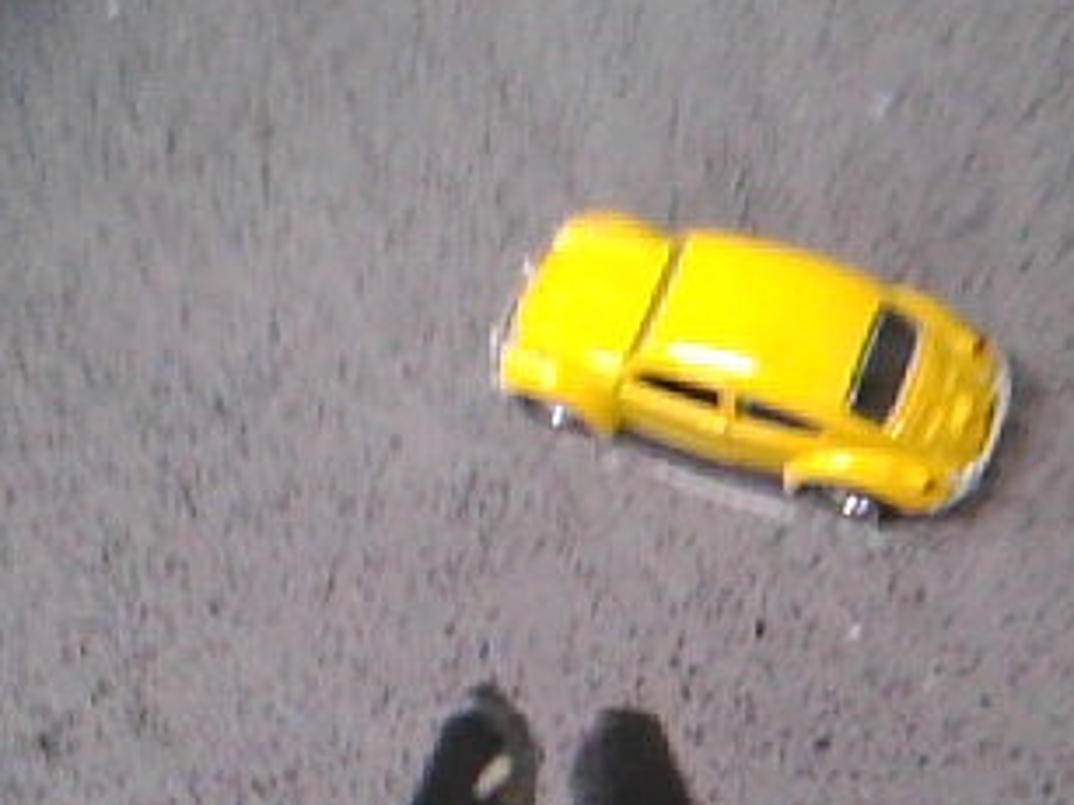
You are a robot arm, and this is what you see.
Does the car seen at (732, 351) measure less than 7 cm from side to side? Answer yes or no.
Yes.
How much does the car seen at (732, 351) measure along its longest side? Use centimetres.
About 10.9 cm.
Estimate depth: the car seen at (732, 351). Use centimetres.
About 35.2 cm.
